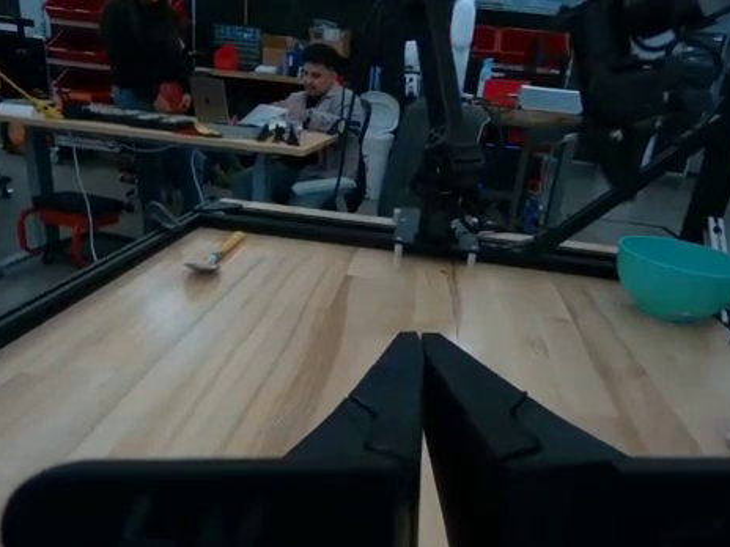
* **point (x=469, y=253) depth value:** 29 inches
* **point (x=442, y=36) depth value:** 27 inches
* **point (x=54, y=11) depth value:** 170 inches
* **point (x=96, y=165) depth value:** 137 inches
* **point (x=32, y=62) depth value:** 108 inches
* **point (x=309, y=239) depth value:** 31 inches
* **camera-to-point (x=210, y=304) distance:** 22 inches
